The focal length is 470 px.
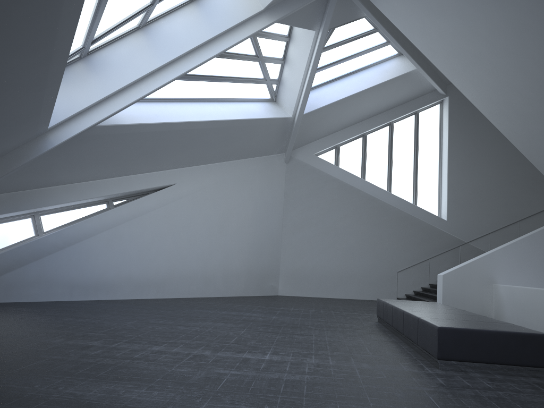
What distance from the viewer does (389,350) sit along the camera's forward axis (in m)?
7.61

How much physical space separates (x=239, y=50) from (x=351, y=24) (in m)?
5.00

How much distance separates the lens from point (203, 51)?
12208mm

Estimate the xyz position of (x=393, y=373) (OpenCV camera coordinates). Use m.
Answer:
(1.52, 2.12, 5.88)

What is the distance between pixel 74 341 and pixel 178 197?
8.80 meters

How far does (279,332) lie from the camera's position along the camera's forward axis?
8864 millimetres

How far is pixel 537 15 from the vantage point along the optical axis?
841cm

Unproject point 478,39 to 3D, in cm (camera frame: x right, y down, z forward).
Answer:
(481, -382, 1094)

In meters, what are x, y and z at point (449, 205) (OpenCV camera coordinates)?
(8.09, 0.08, 21.45)

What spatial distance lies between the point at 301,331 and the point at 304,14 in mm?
9683

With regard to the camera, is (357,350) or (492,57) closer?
(357,350)

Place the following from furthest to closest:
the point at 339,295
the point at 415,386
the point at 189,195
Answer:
the point at 339,295, the point at 189,195, the point at 415,386

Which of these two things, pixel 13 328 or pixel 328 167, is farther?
pixel 328 167

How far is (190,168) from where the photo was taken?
15937 millimetres

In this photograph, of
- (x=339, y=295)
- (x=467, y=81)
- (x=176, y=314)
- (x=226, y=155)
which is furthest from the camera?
(x=339, y=295)

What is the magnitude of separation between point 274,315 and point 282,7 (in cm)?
835

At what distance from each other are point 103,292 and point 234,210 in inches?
233

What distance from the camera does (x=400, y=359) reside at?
684 cm

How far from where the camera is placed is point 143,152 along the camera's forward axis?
45.1ft

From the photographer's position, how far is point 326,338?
8504 mm

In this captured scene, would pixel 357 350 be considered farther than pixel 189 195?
No

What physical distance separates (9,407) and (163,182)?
11.5 metres

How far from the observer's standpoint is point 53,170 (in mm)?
11894
